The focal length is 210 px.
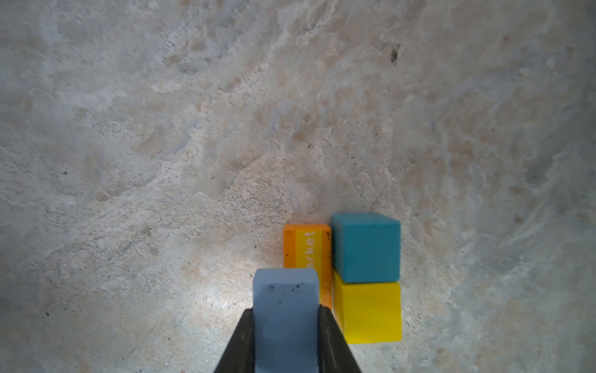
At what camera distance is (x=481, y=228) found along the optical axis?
0.134 meters

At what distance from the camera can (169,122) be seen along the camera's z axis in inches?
5.17

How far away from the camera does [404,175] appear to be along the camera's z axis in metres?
0.132

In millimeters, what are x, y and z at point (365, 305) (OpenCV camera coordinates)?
(41, 51, 109)

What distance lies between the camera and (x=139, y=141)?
13.3cm

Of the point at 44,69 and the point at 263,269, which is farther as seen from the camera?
the point at 44,69

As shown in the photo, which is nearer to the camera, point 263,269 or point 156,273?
point 263,269

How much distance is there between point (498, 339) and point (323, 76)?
198 millimetres

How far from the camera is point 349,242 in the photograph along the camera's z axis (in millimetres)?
106

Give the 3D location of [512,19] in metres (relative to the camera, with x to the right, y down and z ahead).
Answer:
(0.132, -0.100, 0.124)

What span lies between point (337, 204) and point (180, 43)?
0.439 ft

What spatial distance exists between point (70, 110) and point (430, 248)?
24.3cm

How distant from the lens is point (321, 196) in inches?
5.27

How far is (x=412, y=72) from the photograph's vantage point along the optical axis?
0.127 metres

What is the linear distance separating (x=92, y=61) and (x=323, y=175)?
15.7cm

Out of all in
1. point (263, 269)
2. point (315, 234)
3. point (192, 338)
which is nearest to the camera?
point (263, 269)

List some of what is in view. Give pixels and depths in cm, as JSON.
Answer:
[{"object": "teal block", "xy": [365, 247], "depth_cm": 10.6}, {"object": "yellow block", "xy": [367, 311], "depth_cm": 10.9}, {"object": "orange block", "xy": [306, 247], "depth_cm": 12.2}, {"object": "light blue block", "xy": [286, 303], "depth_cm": 8.9}]

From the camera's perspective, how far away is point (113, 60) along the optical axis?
5.06 inches
